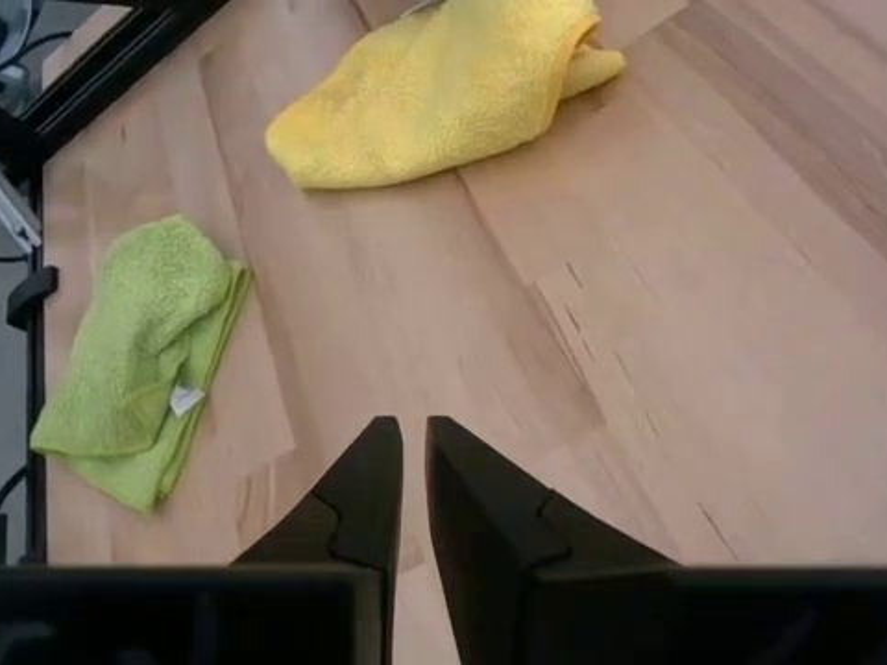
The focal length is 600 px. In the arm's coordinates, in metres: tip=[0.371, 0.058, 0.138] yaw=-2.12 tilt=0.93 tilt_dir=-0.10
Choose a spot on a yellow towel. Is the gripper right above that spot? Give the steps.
Yellow towel: pixel (444, 91)
Going straight down, the gripper lands at: (589, 533)
Error right in the image ≈ -0.033 m
Error up in the image ≈ 0.221 m
Image right, in the arm's axes = (cos(yaw), sin(yaw)) = (cos(-2.12), sin(-2.12)) = (-0.522, -0.853)
Image up, in the arm's axes = (-sin(yaw), cos(yaw)) = (0.853, -0.522)
Move = error right × image right + error up × image up = -0.033 × (-0.522, -0.853) + 0.221 × (0.853, -0.522) = (0.206, -0.087) m
Target = tip + move = (0.371, 0.058) + (0.206, -0.087) = (0.577, -0.029) m
Length of the move = √(0.206² + (-0.087)²) = 0.224 m
Lined up (within 0.02 m)? 0.224 ≥ 0.02, so no
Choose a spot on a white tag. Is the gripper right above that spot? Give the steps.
White tag: pixel (185, 396)
Going straight down, the gripper lands at: (589, 533)
Error right in the image ≈ -0.208 m
Error up in the image ≈ 0.087 m
Image right, in the arm's axes = (cos(yaw), sin(yaw)) = (cos(-2.12), sin(-2.12)) = (-0.522, -0.853)
Image up, in the arm's axes = (-sin(yaw), cos(yaw)) = (0.853, -0.522)
Move = error right × image right + error up × image up = -0.208 × (-0.522, -0.853) + 0.087 × (0.853, -0.522) = (0.183, 0.132) m
Target = tip + move = (0.371, 0.058) + (0.183, 0.132) = (0.554, 0.190) m
Length of the move = √(0.183² + 0.132²) = 0.226 m
Lined up (within 0.02 m)? 0.226 ≥ 0.02, so no
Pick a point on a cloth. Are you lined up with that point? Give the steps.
Cloth: pixel (159, 316)
Going straight down, the gripper lands at: (589, 533)
Error right in the image ≈ -0.224 m
Error up in the image ≈ 0.136 m
Image right, in the arm's axes = (cos(yaw), sin(yaw)) = (cos(-2.12), sin(-2.12)) = (-0.522, -0.853)
Image up, in the arm's axes = (-sin(yaw), cos(yaw)) = (0.853, -0.522)
Move = error right × image right + error up × image up = -0.224 × (-0.522, -0.853) + 0.136 × (0.853, -0.522) = (0.233, 0.120) m
Target = tip + move = (0.371, 0.058) + (0.233, 0.120) = (0.604, 0.178) m
Length of the move = √(0.233² + 0.120²) = 0.262 m
Lined up (within 0.02 m)? 0.262 ≥ 0.02, so no
